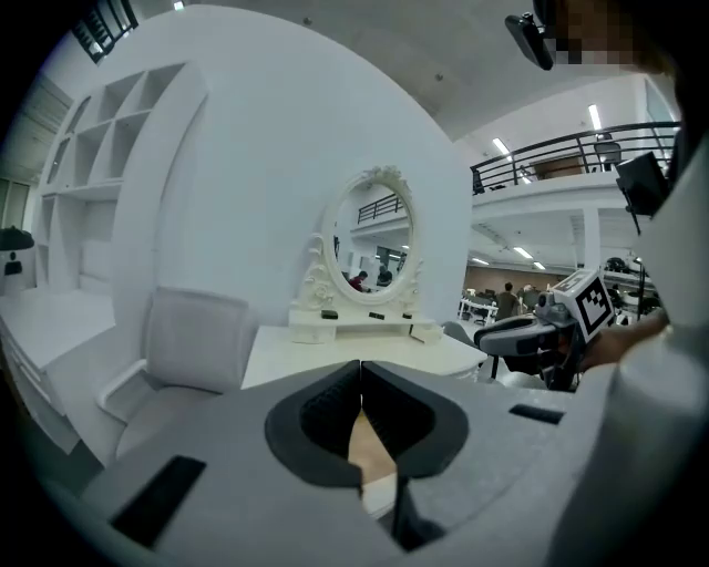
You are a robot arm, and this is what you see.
Question: Tell me how far into the scene the point at 304,315 sits, measured from the camera.
a: 25 inches
b: 43 inches
Answer: a

Question: Tell me how far into the scene the point at 433,236 sits, measured from the camera.
a: 38 inches
b: 27 inches
Answer: a

Question: Tell me how far into the scene the point at 300,134 sits, measured from the camera.
a: 25 inches
b: 12 inches
c: 6 inches
Answer: a

Question: Tell me how far into the scene the point at 268,243 sits, measured from the camera.
a: 26 inches
b: 37 inches
Answer: a

Question: Tell me how far into the scene the point at 205,285 sits, measured from the camera.
a: 40 inches
b: 74 inches
c: 12 inches
d: 22 inches
Answer: d

Question: Tell me how far into the scene the point at 481,164 sits, measured from the camera.
a: 81 inches
b: 228 inches
c: 114 inches
d: 161 inches
Answer: c

Question: distance the point at 433,236 and the point at 304,315
a: 66 inches
b: 34 inches
Answer: b

